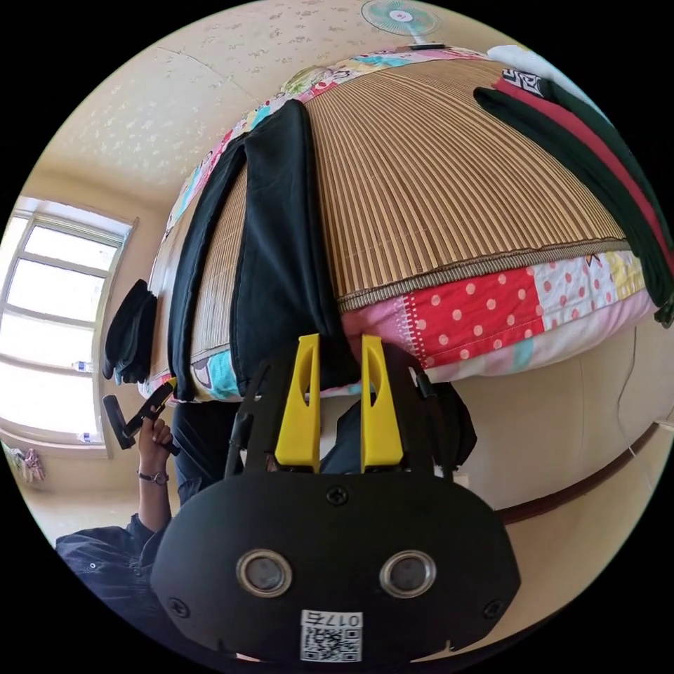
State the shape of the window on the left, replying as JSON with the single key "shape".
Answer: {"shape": "rectangular"}
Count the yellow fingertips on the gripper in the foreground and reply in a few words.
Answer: Two yellow fingertips
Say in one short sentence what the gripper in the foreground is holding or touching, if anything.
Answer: The gripper is at the edge of the black garment on the bed, but its yellow fingers are open and not clamped on anything.
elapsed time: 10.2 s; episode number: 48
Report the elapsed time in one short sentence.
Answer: The elapsed time is 10.2 s.
ok so the spot at pixel (221, 282) and the spot at pixel (454, 181), which one is further away from the camera in this shot
Answer: Of the spot at pixel (221, 282) and the spot at pixel (454, 181), the one farther from the camera is the spot at pixel (221, 282).
i need the depth for the pants located at (281, 232)
Answer: The distance between the lens and the pants located at (281, 232) is 0.196 meters.
Tell me how far it is between the pants located at (281, 232) and the spot at pixel (481, 256).
Answer: The segment joining the pants located at (281, 232) and the spot at pixel (481, 256) has a length of 0.197 meters.
What depth does the camera see the spot at pixel (375, 276) at?
Answer: The distance from the camera to the spot at pixel (375, 276) comes out to 0.144 meters.
